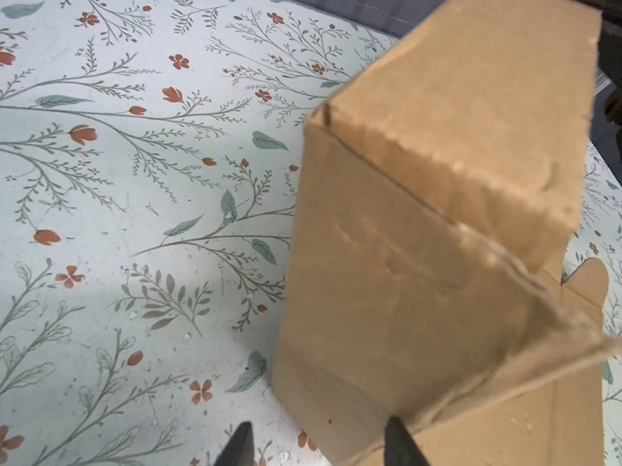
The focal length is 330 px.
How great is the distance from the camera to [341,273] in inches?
3.26

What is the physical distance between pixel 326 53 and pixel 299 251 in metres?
0.36

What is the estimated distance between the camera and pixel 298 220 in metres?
0.08

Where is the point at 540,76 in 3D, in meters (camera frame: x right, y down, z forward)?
(0.057, -0.036, 0.081)

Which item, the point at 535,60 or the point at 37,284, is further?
the point at 37,284

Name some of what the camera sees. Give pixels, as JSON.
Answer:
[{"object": "box", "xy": [406, 289]}]

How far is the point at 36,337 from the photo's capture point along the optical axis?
0.535 ft

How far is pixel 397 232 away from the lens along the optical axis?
0.07 meters

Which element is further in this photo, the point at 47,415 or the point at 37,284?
the point at 37,284

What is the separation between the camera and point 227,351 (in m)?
0.19

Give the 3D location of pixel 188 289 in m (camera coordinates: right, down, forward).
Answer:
(-0.075, 0.033, 0.202)

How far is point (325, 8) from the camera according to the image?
0.48 meters

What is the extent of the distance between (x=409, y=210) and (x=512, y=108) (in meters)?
0.03

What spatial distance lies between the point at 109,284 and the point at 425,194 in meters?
0.19

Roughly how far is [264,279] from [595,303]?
37.8 cm

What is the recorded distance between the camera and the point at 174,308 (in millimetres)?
194

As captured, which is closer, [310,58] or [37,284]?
[37,284]

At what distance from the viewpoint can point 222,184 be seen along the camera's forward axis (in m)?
0.25
